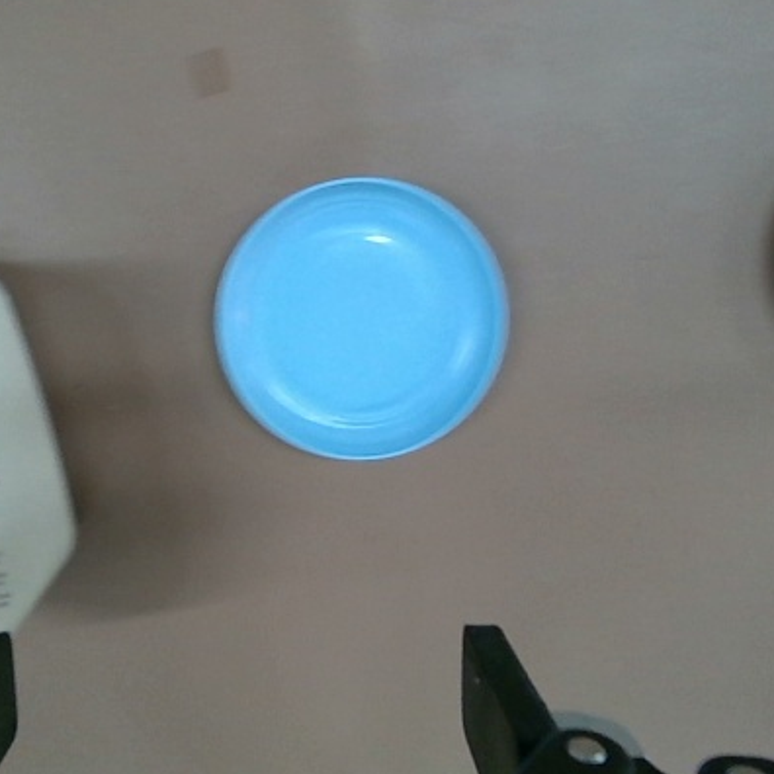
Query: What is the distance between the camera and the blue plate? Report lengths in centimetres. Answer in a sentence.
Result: It's roughly 54.1 cm from the lens.
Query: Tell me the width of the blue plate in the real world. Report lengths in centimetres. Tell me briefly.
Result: The blue plate: about 20.3 cm.
